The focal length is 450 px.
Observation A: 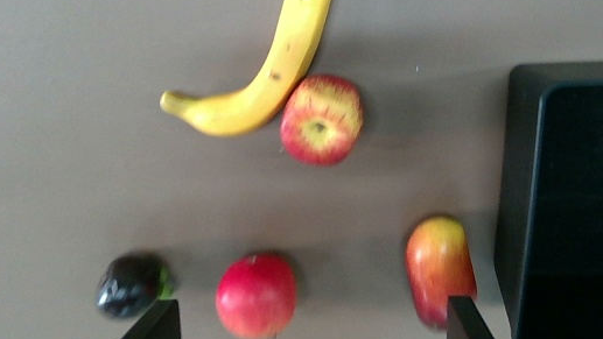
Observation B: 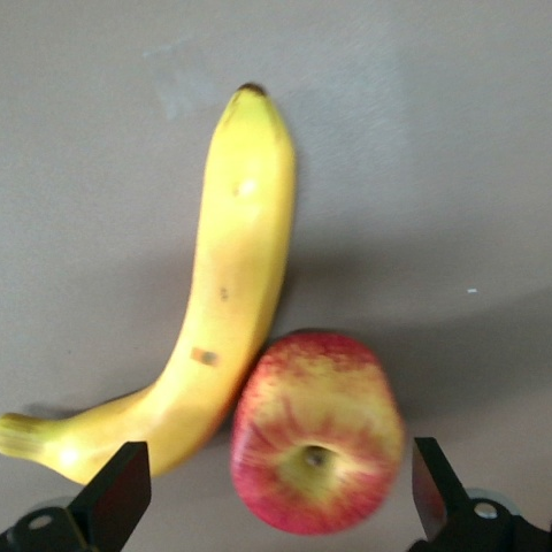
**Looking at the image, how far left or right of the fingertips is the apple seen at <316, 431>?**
1.2 cm to the right

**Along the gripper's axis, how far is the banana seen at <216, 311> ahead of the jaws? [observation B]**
1.4 cm

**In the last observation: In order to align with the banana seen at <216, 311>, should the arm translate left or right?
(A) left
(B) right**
A

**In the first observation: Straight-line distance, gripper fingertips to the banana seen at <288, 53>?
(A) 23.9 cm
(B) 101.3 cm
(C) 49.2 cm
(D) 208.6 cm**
A

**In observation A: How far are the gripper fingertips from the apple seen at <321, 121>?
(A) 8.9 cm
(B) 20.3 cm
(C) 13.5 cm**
B

